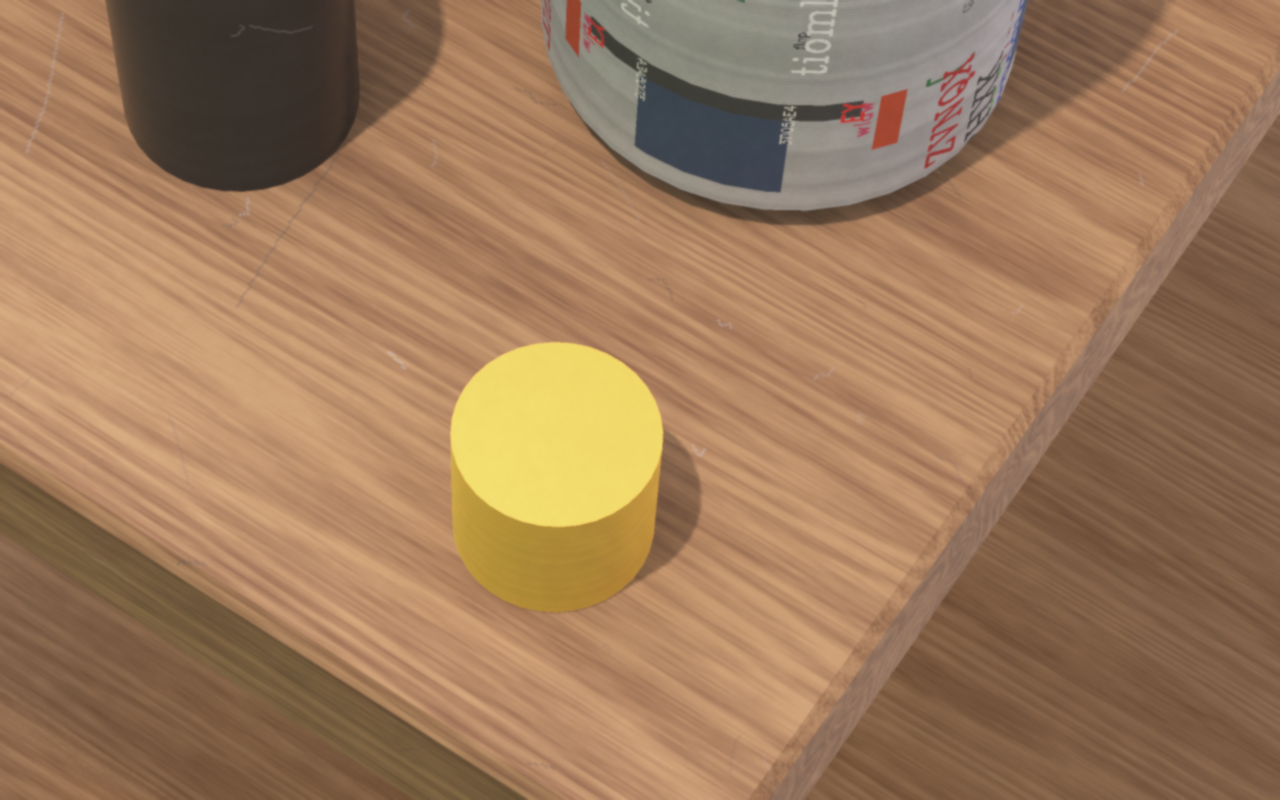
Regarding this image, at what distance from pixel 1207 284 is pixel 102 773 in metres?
0.550

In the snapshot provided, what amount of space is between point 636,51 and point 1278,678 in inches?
38.28

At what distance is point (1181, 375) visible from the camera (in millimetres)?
1442

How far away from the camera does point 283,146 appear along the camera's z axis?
1.533 ft

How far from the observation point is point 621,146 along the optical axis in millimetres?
472

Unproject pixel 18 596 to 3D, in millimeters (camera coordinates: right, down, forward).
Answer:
(-267, 84, 1361)

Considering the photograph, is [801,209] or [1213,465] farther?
[1213,465]

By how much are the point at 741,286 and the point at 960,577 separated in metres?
0.928

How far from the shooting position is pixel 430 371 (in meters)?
0.460

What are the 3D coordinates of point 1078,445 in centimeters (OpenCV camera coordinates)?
(19.7, 2.0, 142.1)

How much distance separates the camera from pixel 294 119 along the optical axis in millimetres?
463

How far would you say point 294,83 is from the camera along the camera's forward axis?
45.6 centimetres

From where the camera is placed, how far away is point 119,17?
44.9cm

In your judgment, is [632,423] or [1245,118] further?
[1245,118]

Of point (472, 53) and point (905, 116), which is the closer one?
point (905, 116)

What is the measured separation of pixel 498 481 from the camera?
42.2cm

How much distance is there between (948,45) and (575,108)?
0.062 meters
